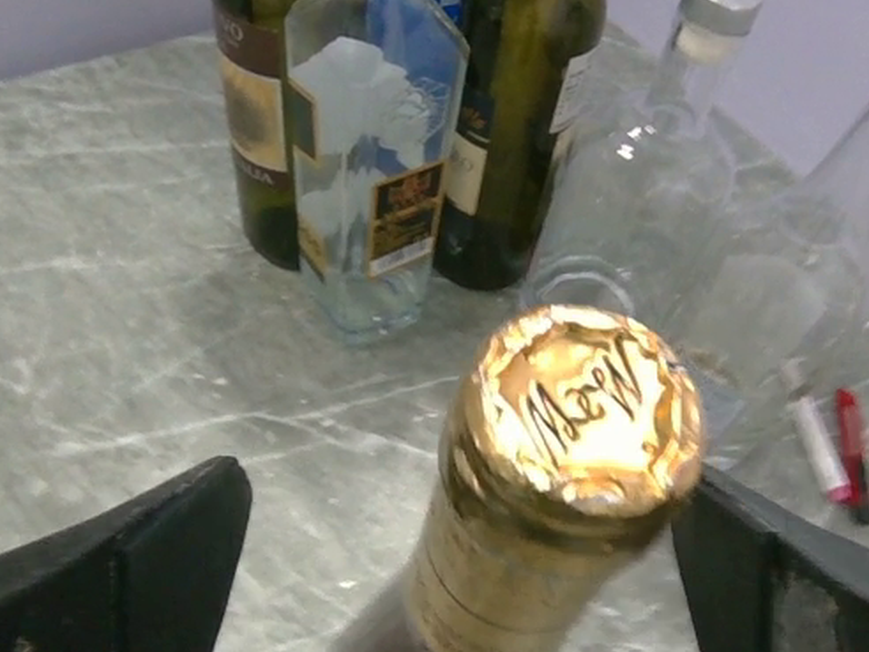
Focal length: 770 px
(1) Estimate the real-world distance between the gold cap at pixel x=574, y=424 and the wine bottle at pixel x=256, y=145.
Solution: 382 millimetres
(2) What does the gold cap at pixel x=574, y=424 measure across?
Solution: 26 millimetres
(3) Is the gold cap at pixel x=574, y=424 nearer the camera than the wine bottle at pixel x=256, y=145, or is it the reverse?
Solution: The gold cap
